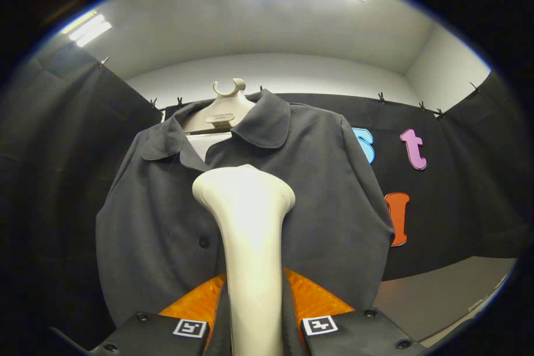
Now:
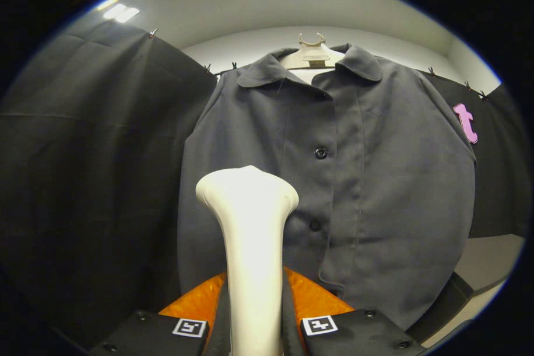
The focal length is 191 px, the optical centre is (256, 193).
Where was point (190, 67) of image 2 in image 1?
[135, 102]
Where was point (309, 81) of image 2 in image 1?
[203, 156]
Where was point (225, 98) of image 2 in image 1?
[131, 170]
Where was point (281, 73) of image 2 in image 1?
[177, 145]
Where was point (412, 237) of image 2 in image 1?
hidden
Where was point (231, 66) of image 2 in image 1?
[177, 102]
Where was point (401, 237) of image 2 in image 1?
hidden
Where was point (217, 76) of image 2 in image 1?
[161, 112]
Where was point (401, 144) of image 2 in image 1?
[292, 227]
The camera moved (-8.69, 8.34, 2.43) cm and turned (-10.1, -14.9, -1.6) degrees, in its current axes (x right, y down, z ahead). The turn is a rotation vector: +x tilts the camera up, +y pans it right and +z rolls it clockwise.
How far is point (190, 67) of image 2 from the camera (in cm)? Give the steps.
Same point in image 1: (135, 102)
Lens distortion: too large to triangulate
Depth ≈ 88.8 cm
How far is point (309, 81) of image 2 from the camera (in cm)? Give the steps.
Same point in image 1: (203, 156)
Lens distortion: too large to triangulate
Depth ≈ 24.4 cm
